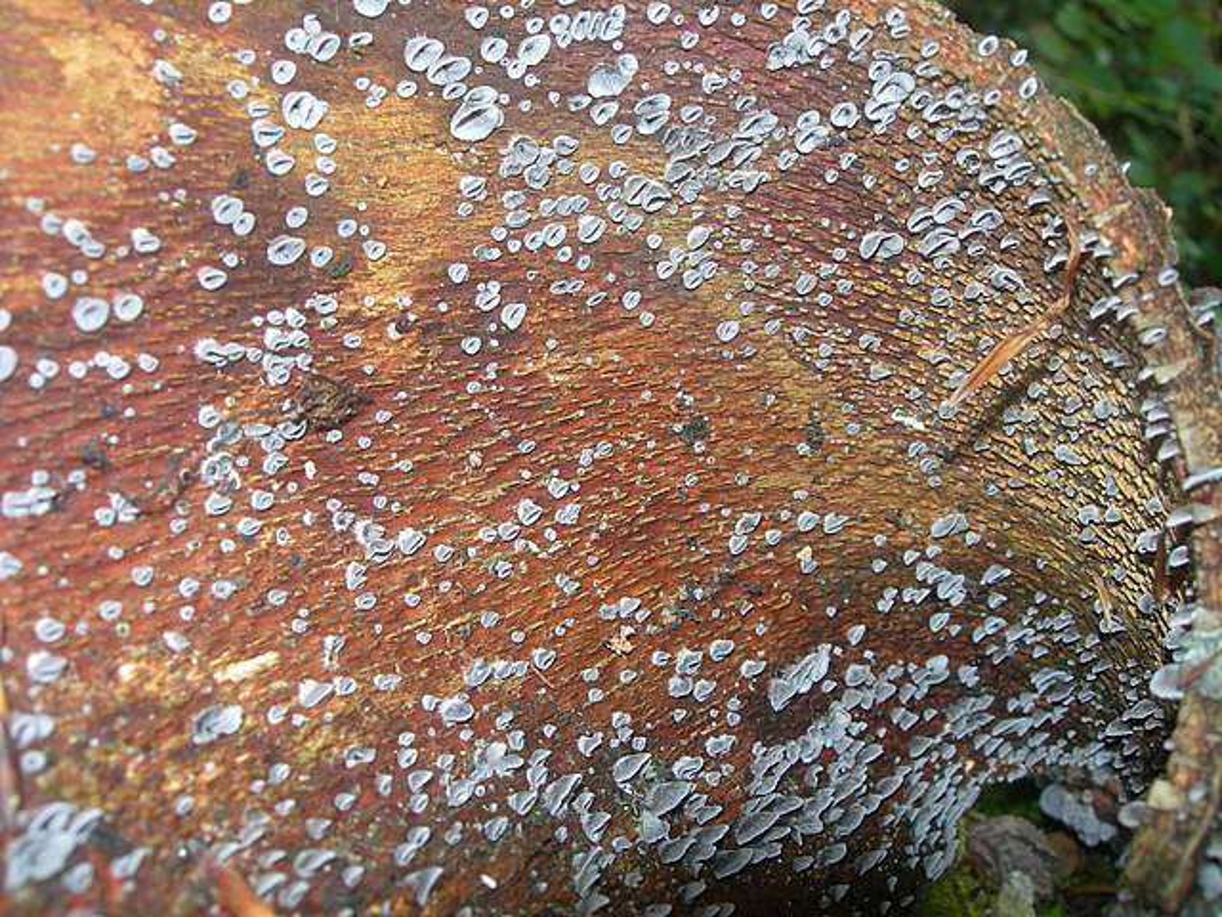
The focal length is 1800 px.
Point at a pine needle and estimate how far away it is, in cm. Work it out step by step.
Location: (1022, 335)
Edge pixels: (953, 407), (1081, 243)
Apparent size = sqrt((1081 - 953)^2 + (407 - 243)^2) = 208 px
Real size ≈ 4.8 cm
Depth = focal length * real size / apparent size = 1800 * 4.8 / 208 = 41.5 cm
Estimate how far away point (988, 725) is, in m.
0.459
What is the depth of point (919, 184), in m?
0.406
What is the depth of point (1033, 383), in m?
0.419
